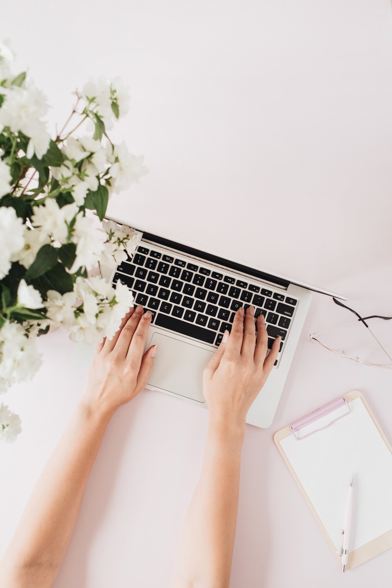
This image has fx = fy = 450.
direct distance the silver laptop at pixel (206, 315)–the white pen at pixel (346, 527) ... 379 mm
direct distance the laptop keyboard at pixel (200, 297)–the black keyboard key at pixel (185, 328) ... 53 mm
direct distance the surface at (310, 107)–the surface at (111, 21) ... 327 mm
direct distance the surface at (352, 110)–the surface at (212, 87) ... 217 mm
